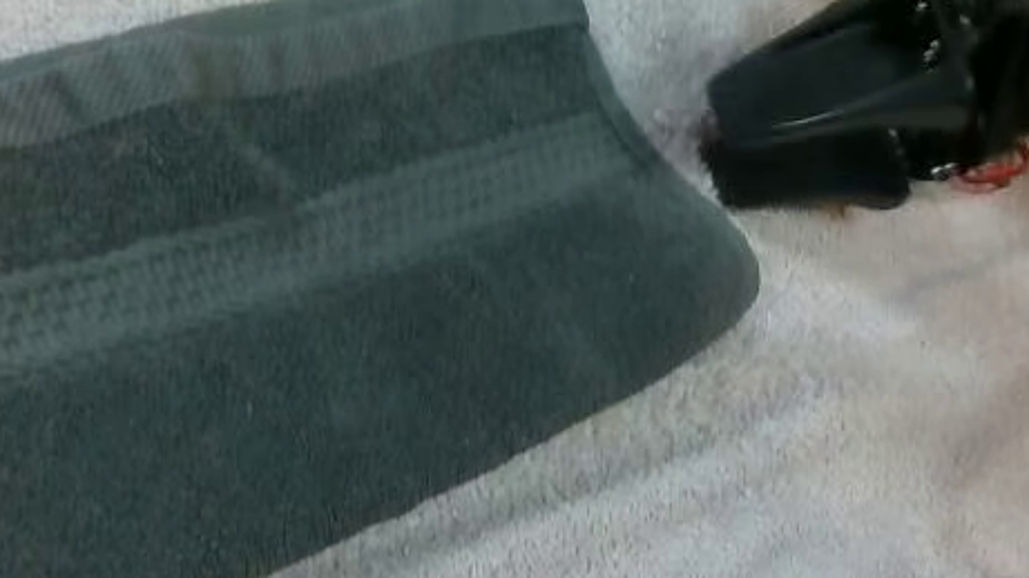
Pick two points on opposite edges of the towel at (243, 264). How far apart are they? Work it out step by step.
True size ≈ 14.9 cm
Opposite edges: (182, 19), (315, 552)
Apparent size = √((315 − 182)² + (552 − 19)²) = 549 px
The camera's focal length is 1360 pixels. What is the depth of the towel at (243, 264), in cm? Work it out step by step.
Depth = focal length × true size / apparent size = 1360 × 14.9 / 549 = 36.9 cm
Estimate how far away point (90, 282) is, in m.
0.338
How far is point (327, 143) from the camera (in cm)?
38.5
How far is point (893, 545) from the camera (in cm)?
47.2
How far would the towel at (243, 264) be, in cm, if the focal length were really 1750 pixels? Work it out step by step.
Depth = focal length × true size / apparent size = 1750 × 14.9 / 549 = 47.5 cm
